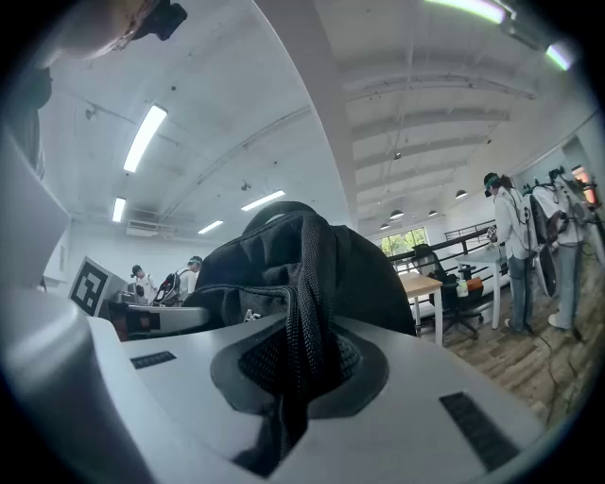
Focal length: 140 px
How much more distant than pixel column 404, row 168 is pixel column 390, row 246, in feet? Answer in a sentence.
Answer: How much farther pixel column 390, row 246 is than pixel column 404, row 168 from the camera: 11.6 feet.
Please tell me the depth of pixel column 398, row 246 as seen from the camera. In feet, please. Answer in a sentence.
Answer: Seen from the camera, pixel column 398, row 246 lies at a depth of 25.1 feet.
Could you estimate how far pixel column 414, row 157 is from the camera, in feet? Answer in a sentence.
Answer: Pixel column 414, row 157 sits 12.1 feet from the camera.
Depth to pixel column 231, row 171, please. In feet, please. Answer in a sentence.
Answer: From where the picture was taken, pixel column 231, row 171 is about 10.3 feet away.
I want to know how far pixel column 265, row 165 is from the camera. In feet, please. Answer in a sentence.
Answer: The range from the camera to pixel column 265, row 165 is 10.8 feet.
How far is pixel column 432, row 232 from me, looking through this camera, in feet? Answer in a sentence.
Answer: From the viewpoint of this photo, pixel column 432, row 232 is 22.1 feet away.
